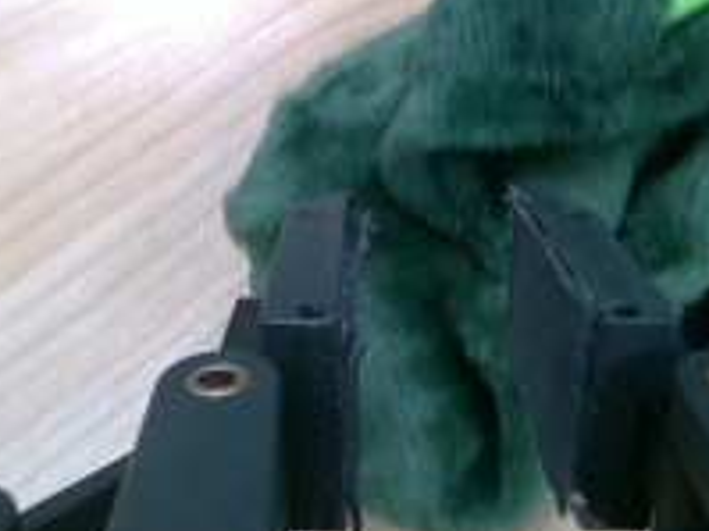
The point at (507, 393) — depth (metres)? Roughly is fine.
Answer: It's about 0.15 metres away.
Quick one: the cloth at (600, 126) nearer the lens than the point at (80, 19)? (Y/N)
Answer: Y
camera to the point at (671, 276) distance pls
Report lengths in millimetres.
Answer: Estimated at 139 millimetres.
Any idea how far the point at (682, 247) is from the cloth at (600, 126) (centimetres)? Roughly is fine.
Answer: Looks like 3 centimetres.
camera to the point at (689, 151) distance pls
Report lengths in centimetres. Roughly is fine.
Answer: About 15 centimetres.
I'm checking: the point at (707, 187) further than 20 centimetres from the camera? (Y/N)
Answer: N
